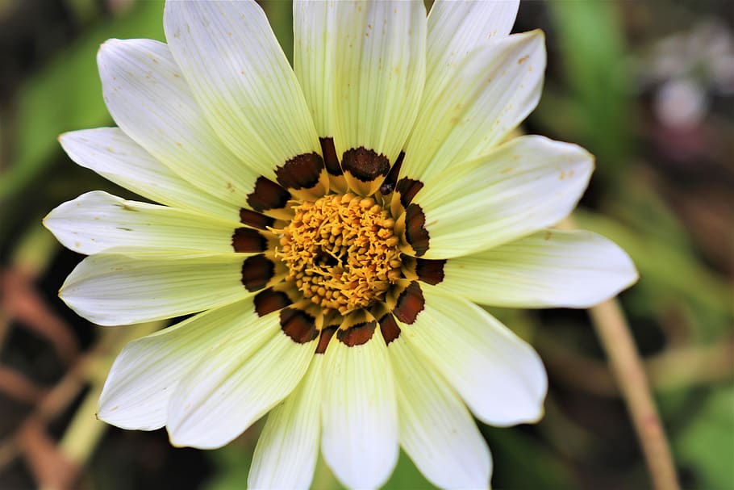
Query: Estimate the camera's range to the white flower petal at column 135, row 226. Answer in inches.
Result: 5 in
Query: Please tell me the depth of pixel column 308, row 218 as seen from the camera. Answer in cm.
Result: 14 cm
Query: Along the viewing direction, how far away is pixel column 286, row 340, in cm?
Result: 13 cm
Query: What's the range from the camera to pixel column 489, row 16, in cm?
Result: 12 cm
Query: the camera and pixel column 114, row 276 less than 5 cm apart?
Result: nope
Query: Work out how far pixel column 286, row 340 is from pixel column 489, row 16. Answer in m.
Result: 0.05 m
